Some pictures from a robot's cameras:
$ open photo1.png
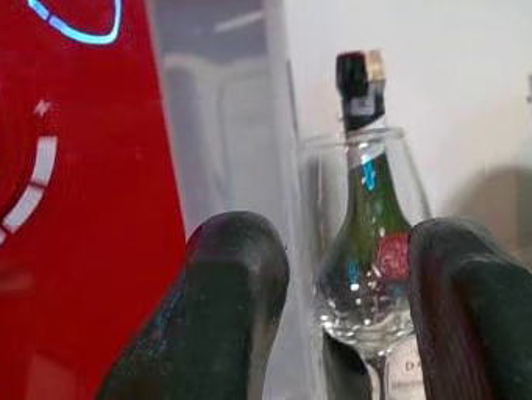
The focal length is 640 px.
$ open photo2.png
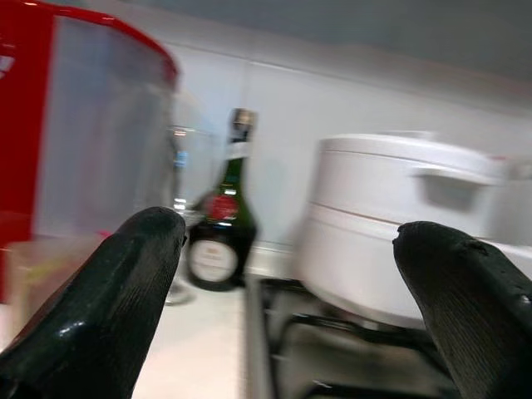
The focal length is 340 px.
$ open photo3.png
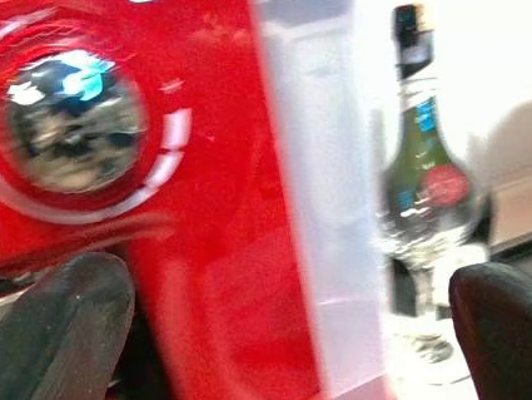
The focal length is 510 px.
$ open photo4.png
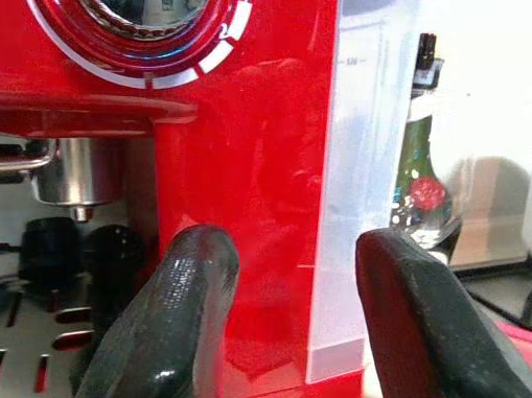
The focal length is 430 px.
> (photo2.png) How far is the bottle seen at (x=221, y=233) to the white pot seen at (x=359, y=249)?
Estimated: 190 millimeters.
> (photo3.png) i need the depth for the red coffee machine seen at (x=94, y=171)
Roughly 168 millimeters.
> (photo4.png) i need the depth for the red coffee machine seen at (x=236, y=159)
It's about 161 millimeters away.
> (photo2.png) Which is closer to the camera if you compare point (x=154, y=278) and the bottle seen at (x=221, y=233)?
Point (x=154, y=278), I think.
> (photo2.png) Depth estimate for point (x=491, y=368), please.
Close to 64 millimeters.
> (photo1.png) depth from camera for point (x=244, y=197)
The camera is 225 millimeters from point (x=244, y=197).
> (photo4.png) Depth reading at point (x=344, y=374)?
The depth is 219 millimeters.
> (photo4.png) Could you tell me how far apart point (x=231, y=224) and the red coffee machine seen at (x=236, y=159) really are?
26 millimeters
